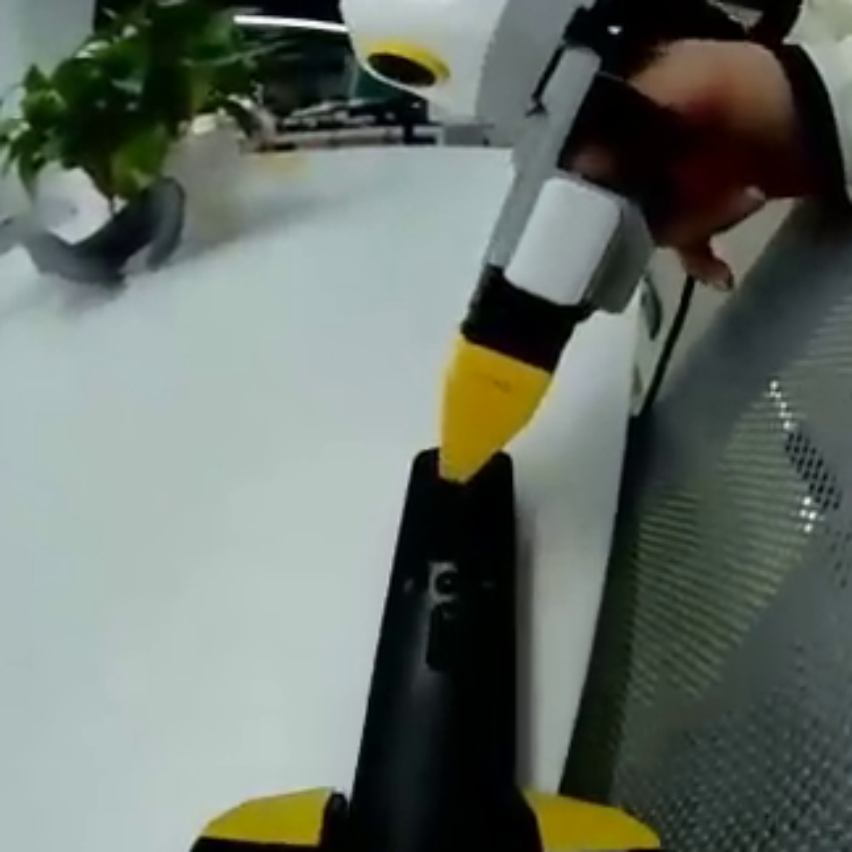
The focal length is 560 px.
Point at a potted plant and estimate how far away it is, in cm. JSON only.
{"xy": [117, 93], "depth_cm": 36.5}
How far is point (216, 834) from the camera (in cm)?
8.0
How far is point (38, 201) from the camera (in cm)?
48.6
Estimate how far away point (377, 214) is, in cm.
55.9
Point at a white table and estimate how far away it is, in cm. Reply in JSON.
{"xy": [14, 606], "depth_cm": 16.8}
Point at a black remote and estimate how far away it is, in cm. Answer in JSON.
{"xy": [445, 682], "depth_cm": 12.1}
